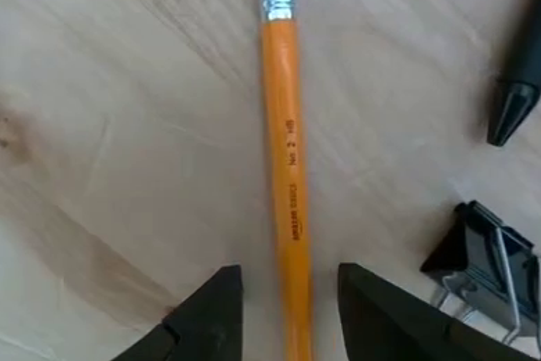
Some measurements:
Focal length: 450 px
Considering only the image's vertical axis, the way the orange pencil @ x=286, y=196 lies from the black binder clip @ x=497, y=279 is up.
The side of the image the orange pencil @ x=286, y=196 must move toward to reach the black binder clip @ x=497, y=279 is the right.
